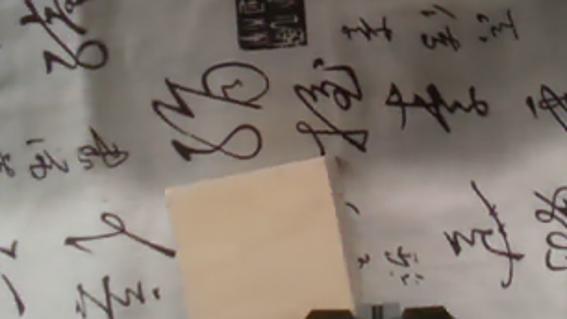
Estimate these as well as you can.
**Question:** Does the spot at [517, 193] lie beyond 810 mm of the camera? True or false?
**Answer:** False

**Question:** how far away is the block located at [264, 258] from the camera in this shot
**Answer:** About 318 mm

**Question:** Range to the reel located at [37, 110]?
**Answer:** I don't see the reel anywhere in the frame.

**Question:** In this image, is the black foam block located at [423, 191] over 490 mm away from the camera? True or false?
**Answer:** I can't find the black foam block in this picture.

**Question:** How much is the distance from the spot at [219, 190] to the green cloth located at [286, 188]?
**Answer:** No green cloth in view, so I can't say.

